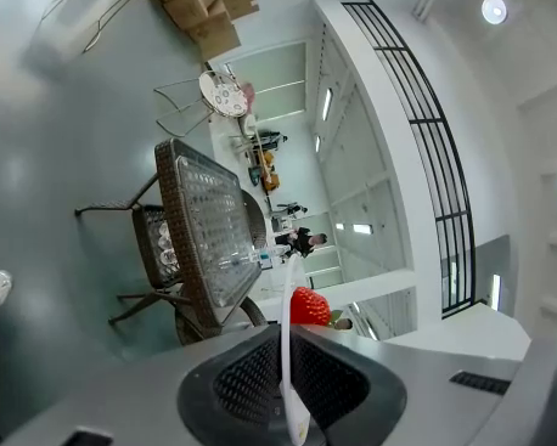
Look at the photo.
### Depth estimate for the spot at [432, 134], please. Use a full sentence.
The camera depth at the spot at [432, 134] is 215 centimeters.

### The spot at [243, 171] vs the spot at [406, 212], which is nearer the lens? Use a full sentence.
Of the spot at [243, 171] and the spot at [406, 212], the shallower in depth is the spot at [406, 212].

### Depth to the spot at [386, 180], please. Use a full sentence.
From the lens, the spot at [386, 180] is about 268 centimeters away.

